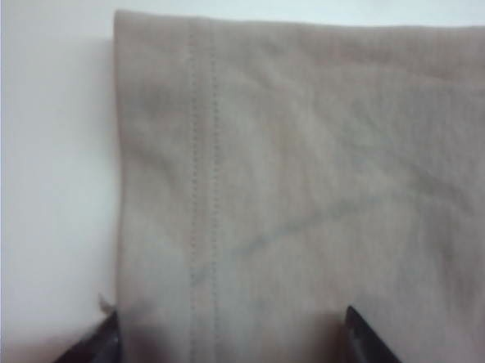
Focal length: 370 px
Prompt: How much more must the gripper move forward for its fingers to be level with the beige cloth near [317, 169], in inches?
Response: 1.2 in

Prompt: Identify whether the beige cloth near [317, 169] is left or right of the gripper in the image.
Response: right

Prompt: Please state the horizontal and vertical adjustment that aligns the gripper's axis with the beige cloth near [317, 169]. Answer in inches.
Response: 0.9 in right, 1.0 in up

